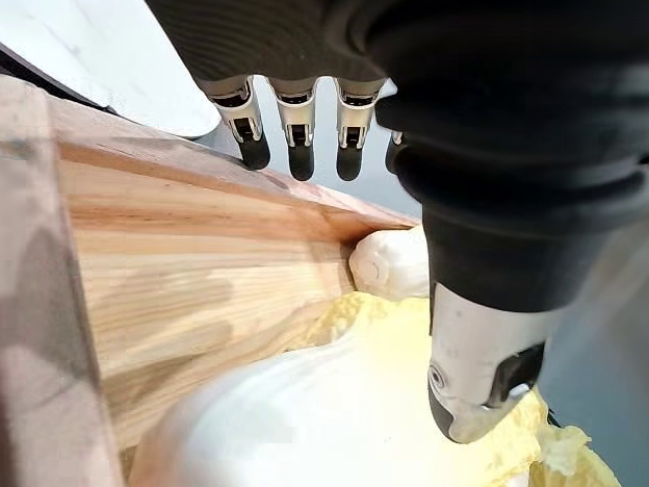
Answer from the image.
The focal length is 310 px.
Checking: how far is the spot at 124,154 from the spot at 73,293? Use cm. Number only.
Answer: 6.0
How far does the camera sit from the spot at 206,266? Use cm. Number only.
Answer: 17.9
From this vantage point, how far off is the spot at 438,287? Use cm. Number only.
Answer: 8.0
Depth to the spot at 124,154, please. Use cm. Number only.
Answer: 11.7
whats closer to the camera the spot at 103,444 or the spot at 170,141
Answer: spot at 103,444
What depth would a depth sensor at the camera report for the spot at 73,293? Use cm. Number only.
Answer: 7.8
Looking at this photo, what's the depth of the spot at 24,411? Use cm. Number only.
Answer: 6.2
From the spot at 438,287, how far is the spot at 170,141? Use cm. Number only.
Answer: 12.2
